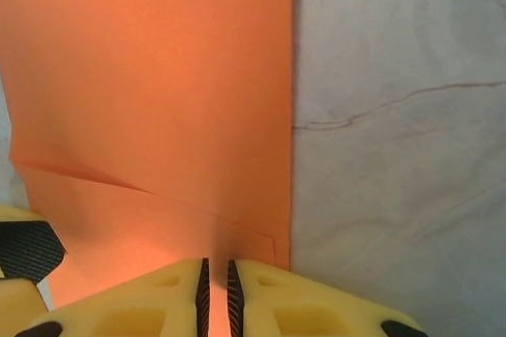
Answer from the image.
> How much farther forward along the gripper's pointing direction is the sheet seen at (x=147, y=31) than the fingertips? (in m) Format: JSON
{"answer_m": 0.018}
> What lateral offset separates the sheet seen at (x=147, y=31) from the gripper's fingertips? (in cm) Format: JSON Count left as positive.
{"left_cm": 1.5}
